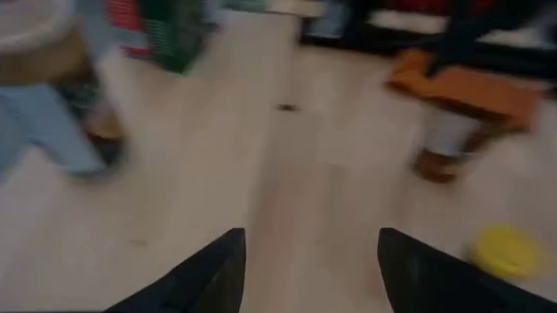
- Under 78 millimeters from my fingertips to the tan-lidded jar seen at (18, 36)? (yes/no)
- No
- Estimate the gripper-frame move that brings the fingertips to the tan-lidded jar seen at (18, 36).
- Left: 149 millimeters; up: 71 millimeters; forward: 91 millimeters
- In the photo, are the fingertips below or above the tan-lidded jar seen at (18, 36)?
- Below
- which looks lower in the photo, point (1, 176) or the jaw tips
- The jaw tips
